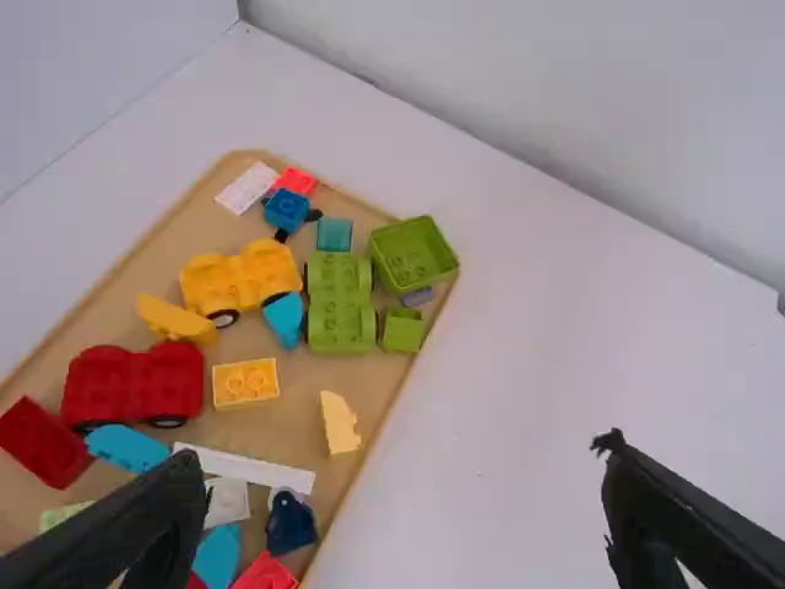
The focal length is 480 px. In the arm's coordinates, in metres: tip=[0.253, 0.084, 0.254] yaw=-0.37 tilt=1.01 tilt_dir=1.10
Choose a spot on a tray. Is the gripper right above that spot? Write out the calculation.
Tray: pixel (301, 382)
Going straight down, the gripper lands at: (342, 558)
Error right in the picture ≈ -0.042 m
Error up in the picture ≈ 0.128 m
Picture right, in the arm's axes = (cos(yaw), sin(yaw)) = (cos(-0.37), sin(-0.37)) = (0.932, -0.362)
Picture up, in the arm's axes = (-sin(yaw), cos(yaw)) = (0.362, 0.932)
Move = error right · picture right + error up · picture up = -0.042 · (0.932, -0.362) + 0.128 · (0.362, 0.932) = (0.007, 0.135) m
Target = tip + move = (0.253, 0.084) + (0.007, 0.135) = (0.260, 0.219) m
Length of the move = √(0.007² + 0.135²) = 0.135 m
Lined up (within 0.02 m)? 0.135 ≥ 0.02, so no
